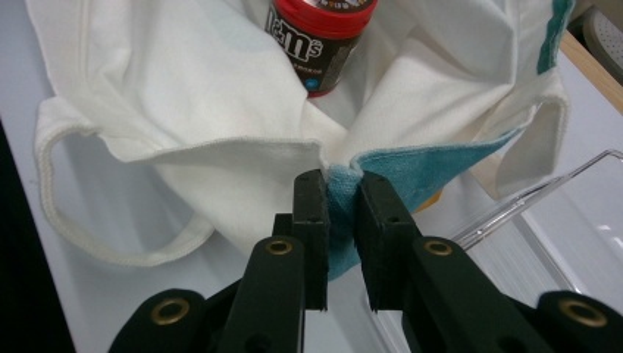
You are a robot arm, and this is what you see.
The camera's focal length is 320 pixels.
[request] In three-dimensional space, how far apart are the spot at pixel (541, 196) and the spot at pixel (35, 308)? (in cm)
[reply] 34.1 centimetres
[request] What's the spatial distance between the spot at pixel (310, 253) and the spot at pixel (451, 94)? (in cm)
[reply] 13.9 centimetres
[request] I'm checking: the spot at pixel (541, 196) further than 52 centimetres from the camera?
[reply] no
